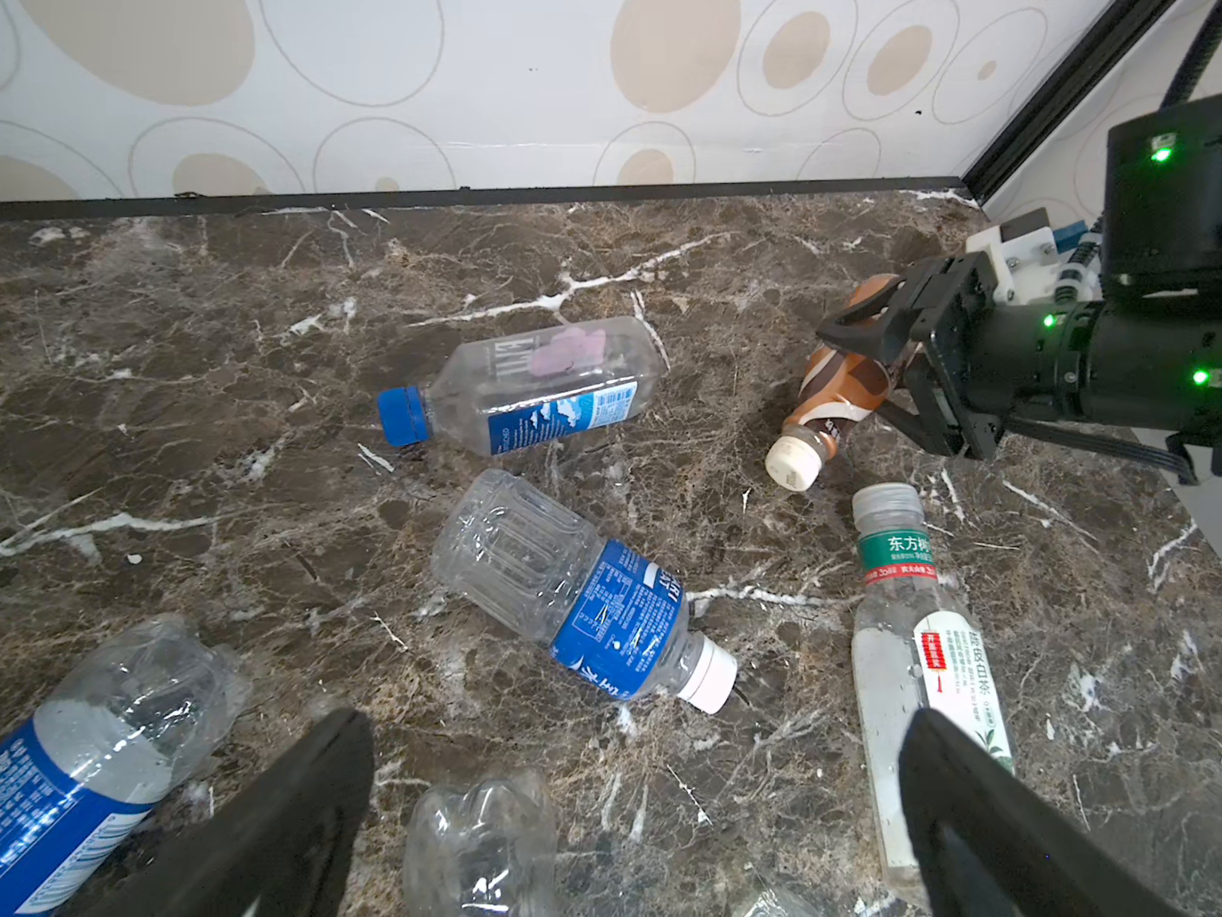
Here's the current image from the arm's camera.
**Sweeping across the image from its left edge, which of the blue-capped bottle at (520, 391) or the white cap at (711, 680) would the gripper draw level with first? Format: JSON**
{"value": "the blue-capped bottle"}

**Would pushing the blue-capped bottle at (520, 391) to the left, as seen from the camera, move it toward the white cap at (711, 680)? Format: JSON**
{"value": "no"}

